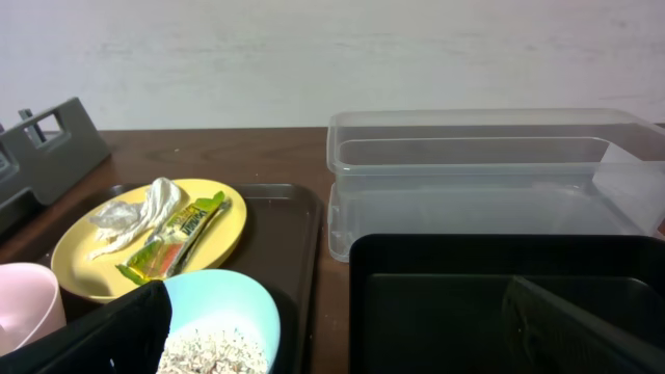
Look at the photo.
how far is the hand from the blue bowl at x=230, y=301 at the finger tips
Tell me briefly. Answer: 18.4 cm from the fingertips.
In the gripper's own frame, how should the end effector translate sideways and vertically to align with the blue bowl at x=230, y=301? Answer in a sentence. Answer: You'd move 7.6 cm to the left and 11.5 cm down.
